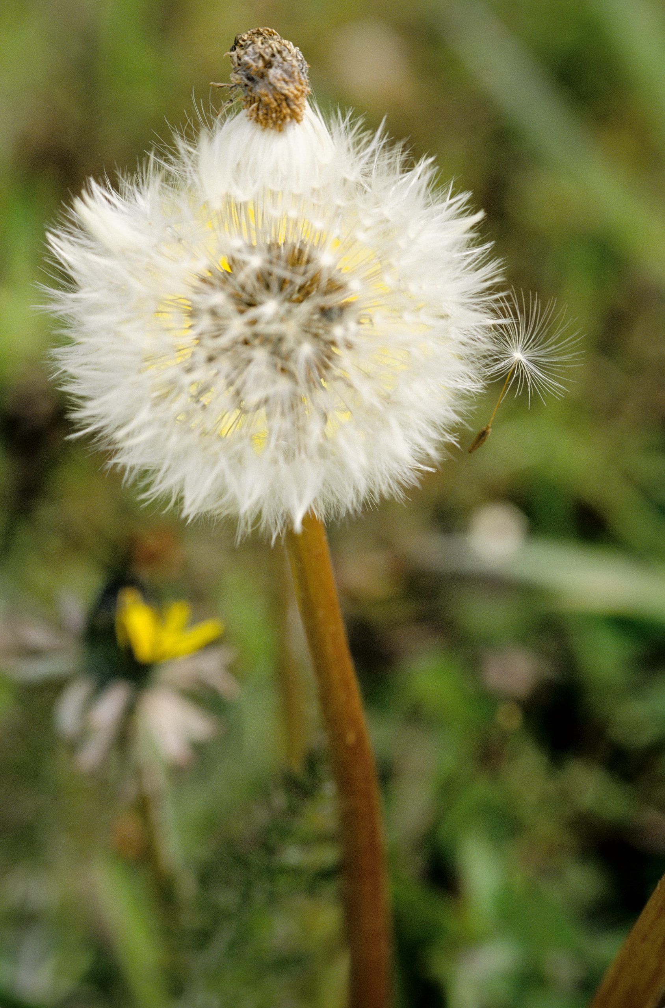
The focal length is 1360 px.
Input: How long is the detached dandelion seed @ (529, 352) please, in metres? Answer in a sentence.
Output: From one end to the other, the detached dandelion seed @ (529, 352) is roughly 0.014 metres.
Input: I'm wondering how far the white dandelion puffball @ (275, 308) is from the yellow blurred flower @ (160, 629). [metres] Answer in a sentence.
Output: The yellow blurred flower @ (160, 629) and the white dandelion puffball @ (275, 308) are 0.056 metres apart.
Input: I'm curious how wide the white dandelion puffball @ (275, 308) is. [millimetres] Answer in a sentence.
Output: The white dandelion puffball @ (275, 308) measures 36 millimetres across.
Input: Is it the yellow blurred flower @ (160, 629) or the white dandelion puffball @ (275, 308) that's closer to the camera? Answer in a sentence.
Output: For the yellow blurred flower @ (160, 629) versus the white dandelion puffball @ (275, 308), closer to the camera is the white dandelion puffball.
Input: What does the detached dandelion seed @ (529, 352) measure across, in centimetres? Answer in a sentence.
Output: In reality, the detached dandelion seed @ (529, 352) is 0.7 centimetres wide.
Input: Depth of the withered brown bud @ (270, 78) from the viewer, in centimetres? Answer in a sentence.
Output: Measured from the camera, the withered brown bud @ (270, 78) is 10.0 centimetres away.
